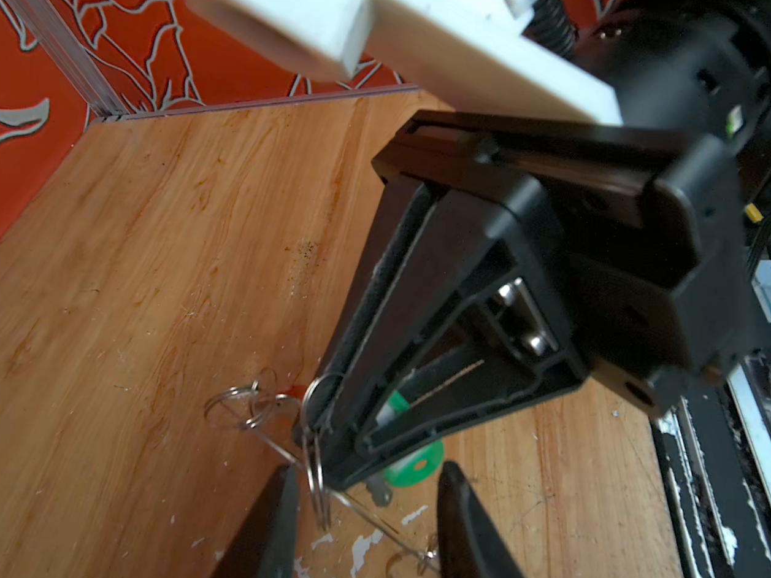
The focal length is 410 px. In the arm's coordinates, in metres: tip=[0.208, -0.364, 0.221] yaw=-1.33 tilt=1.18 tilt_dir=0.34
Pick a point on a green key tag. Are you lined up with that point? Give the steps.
Green key tag: pixel (418, 468)
Going straight down, the gripper lands at: (440, 567)
Error right in the picture ≈ 0.008 m, after correcting for the viewing angle (in raw pixels, the point is left of the landing spot)
Error up in the picture ≈ 0.013 m
Picture right, in the arm's axes = (cos(yaw), sin(yaw)) = (cos(-1.33), sin(-1.33)) = (0.238, -0.971)
Picture up, in the arm's axes = (-sin(yaw), cos(yaw)) = (0.971, 0.238)
Move = error right × picture right + error up × picture up = 0.008 × (0.238, -0.971) + 0.013 × (0.971, 0.238) = (0.015, -0.005) m
Target = tip + move = (0.208, -0.364) + (0.015, -0.005) = (0.223, -0.369) m
Length of the move = √(0.015² + (-0.005)²) = 0.016 m
Lined up (within 0.02 m)? 0.016 < 0.02, so yes
